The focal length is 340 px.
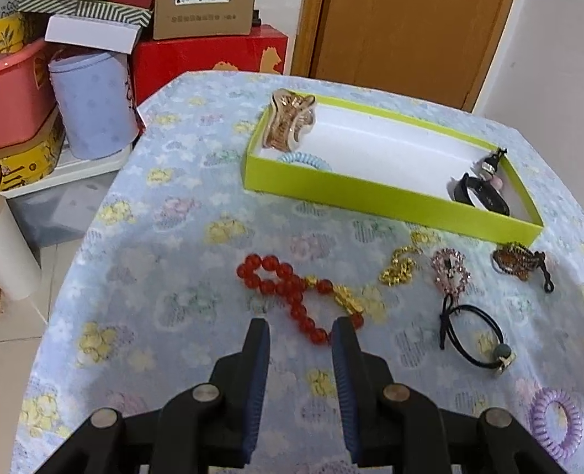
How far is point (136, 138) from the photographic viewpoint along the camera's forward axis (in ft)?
2.482

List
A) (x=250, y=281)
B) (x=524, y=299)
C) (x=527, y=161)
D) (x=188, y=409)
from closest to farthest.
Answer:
(x=188, y=409) < (x=250, y=281) < (x=524, y=299) < (x=527, y=161)

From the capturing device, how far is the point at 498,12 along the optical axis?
3.225 feet

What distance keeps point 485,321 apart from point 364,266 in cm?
10.0

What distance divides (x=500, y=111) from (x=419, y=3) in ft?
2.274

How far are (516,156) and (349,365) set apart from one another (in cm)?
49.9

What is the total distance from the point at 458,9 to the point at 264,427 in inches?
55.09

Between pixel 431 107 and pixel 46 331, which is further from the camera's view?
pixel 431 107

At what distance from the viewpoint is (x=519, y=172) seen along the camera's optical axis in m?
0.392

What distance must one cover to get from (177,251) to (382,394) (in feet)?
0.584

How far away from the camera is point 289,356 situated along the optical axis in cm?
18.0

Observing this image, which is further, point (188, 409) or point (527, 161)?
point (527, 161)

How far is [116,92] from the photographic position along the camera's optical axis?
0.638 meters

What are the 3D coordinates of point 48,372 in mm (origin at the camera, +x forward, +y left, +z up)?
(143, 138, -76)

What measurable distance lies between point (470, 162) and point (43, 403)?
46.5 centimetres

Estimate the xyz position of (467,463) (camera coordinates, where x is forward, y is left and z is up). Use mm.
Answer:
(58, -41, -53)

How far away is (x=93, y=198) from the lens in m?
0.749

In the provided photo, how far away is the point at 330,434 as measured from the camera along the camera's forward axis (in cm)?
15.1

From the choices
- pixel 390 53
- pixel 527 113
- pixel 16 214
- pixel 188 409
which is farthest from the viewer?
pixel 527 113

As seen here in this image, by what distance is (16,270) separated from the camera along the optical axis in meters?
0.616

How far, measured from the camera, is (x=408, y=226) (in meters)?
0.272

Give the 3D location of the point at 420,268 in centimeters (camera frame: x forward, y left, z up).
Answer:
(24.0, -9.6, -2.3)

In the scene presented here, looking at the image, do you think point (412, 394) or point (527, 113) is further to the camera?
point (527, 113)
